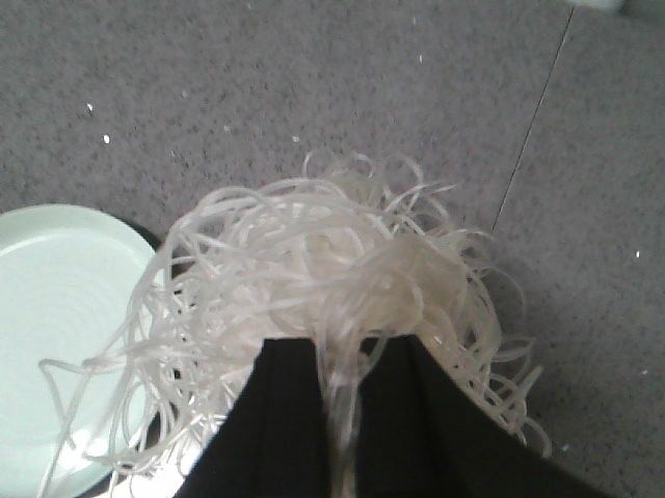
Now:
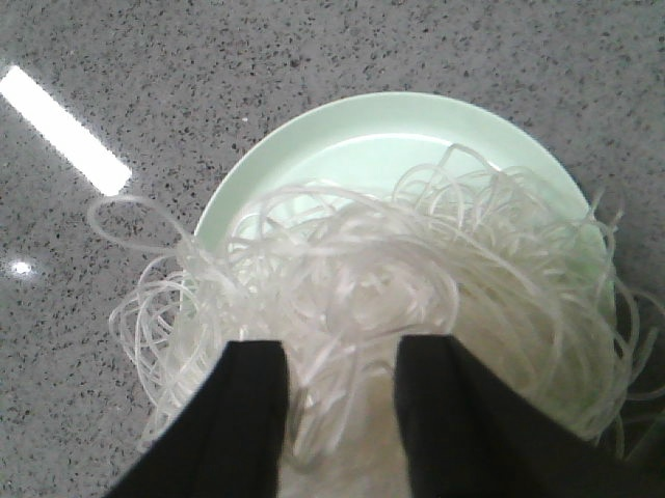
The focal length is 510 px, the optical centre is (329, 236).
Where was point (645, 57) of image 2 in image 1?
[195, 167]
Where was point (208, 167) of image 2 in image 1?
out of view
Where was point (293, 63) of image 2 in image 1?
out of view
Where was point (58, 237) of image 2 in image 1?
out of view
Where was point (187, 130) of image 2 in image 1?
out of view
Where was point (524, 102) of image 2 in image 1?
[127, 203]
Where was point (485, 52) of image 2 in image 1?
[100, 176]
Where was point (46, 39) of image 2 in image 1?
out of view
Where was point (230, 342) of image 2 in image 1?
on the gripper
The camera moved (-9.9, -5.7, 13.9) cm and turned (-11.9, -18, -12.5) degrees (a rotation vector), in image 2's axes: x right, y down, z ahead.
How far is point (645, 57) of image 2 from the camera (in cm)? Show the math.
Match in image 1: (195, 167)
Lens distortion: small
With the camera's turn undone = (195, 167) rotated by (11.9, 18, 12.5) degrees = (385, 47)
Shift in x = 385 - 645 = -260 px
Pixels from centre = 385 - 329 = 56 px
Depth = (focal length · move right - pixels from centre · move ahead) / shift = (510 · (-9.9) - 56 · 13.9) / (-260) = (-5049 - 778.4) / (-260) = -5827.4 / (-260) = 22.4 cm
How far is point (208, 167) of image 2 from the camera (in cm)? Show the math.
Match in image 1: out of view, so can't triangulate
Depth ≈ 27.5 cm
